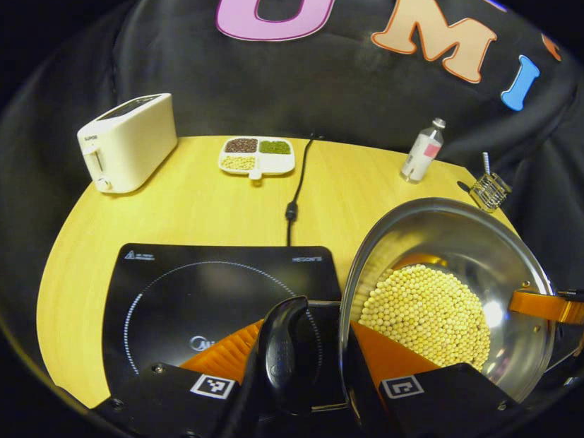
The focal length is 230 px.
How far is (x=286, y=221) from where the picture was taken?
348 millimetres

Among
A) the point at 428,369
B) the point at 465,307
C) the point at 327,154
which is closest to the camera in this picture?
the point at 428,369

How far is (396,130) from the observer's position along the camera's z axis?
1.768ft

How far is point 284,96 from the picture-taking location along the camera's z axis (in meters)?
0.48

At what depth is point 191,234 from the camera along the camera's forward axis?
1.013 feet

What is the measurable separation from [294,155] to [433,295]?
0.42 m

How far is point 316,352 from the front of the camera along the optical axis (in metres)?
0.16

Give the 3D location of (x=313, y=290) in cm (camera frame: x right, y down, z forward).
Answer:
(2.1, 8.1, 21.3)

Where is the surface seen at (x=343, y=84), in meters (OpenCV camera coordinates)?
(0.117, -0.374, 0.449)

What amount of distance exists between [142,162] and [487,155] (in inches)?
32.08

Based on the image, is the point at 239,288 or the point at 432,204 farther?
the point at 239,288

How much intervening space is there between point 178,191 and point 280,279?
0.27 metres

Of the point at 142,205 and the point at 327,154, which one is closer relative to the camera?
the point at 142,205

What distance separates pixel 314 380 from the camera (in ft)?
0.43

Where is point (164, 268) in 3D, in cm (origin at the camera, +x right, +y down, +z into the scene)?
(-14.0, 5.8, 21.4)

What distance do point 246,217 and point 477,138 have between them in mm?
774

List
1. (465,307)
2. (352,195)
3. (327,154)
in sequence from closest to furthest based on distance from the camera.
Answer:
(465,307)
(352,195)
(327,154)

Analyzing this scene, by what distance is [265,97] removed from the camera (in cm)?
48.5

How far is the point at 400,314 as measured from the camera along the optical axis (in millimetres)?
161

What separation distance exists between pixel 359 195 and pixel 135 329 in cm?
42.4

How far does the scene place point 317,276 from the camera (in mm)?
225

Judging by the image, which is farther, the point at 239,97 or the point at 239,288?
the point at 239,97

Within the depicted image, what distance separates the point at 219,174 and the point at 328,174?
22.0 cm
